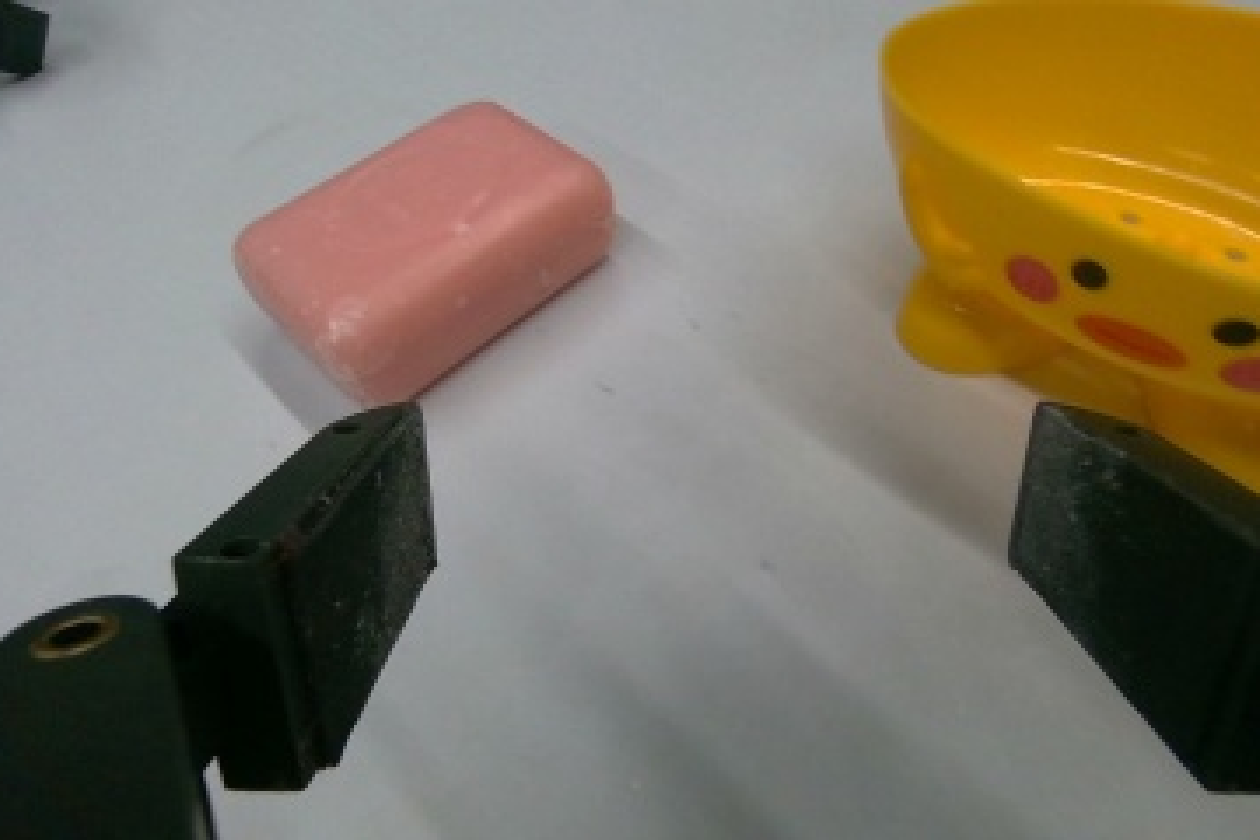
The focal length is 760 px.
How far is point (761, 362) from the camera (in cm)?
17.4
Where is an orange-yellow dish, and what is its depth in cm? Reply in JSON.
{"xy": [1149, 145], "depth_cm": 15.6}
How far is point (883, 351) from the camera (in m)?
0.17
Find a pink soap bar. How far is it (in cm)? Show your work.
Location: (428, 246)
Edges: (293, 339), (562, 144)
Span in pixels = √((562 − 293)² + (339 − 144)²) = 332 px
Real span ≈ 7.6 cm
Distance = focal length × real span / span in pixels = 760 × 7.6 / 332 = 17.4 cm
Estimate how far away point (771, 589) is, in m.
0.14
